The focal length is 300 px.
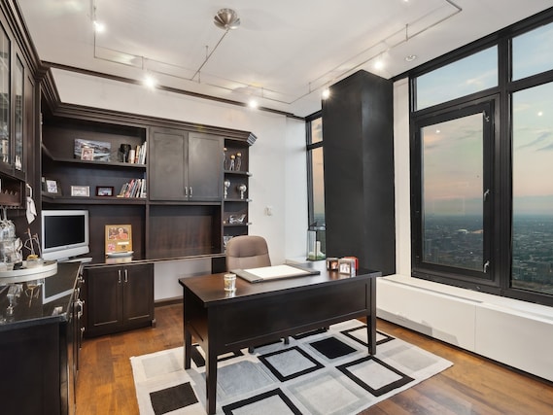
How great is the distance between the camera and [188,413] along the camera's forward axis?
6.30 ft

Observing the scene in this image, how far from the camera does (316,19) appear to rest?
2.65 m

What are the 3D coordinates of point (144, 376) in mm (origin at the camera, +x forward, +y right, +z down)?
(2320, -1049, 1338)

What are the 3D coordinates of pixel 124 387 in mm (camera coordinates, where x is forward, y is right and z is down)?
(2191, -1139, 1347)

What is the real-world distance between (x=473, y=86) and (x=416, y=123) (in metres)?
0.65

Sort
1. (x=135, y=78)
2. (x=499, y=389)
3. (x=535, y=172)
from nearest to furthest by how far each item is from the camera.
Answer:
1. (x=499, y=389)
2. (x=535, y=172)
3. (x=135, y=78)

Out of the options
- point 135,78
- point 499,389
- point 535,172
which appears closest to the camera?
point 499,389

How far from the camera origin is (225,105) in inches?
175

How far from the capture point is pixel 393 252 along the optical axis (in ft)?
12.7

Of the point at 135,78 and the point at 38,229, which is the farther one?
the point at 135,78

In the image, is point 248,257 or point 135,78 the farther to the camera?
point 135,78

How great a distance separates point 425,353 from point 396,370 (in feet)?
1.60

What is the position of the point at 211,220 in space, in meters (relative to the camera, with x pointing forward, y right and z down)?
(4.26, -0.94, 0.18)

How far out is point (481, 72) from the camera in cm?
317

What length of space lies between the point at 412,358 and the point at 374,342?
341 millimetres

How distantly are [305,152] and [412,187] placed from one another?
7.05 feet

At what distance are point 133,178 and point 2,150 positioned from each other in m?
2.21

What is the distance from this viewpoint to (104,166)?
3.51 m

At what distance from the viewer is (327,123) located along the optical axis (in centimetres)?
402

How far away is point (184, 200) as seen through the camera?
12.3 feet

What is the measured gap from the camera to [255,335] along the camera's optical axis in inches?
81.5

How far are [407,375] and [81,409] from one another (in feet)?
7.82

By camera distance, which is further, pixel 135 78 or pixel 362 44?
pixel 135 78
